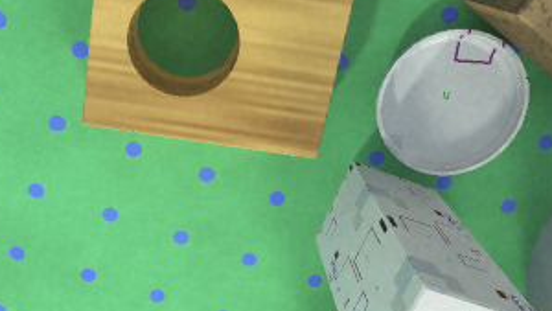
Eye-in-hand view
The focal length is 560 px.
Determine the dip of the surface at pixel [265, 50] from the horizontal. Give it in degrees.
Approx. 0°.

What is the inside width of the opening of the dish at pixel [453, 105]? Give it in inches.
Approx. 2.3 inches.

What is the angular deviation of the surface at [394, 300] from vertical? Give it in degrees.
Approx. 0°.

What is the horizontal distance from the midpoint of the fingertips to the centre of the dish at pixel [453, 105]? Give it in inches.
Approx. 3.1 inches.

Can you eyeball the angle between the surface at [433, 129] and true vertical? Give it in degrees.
Approx. 90°.

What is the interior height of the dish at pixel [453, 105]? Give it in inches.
Approx. 0.3 inches.

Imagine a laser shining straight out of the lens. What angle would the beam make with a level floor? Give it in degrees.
Approx. 67°.

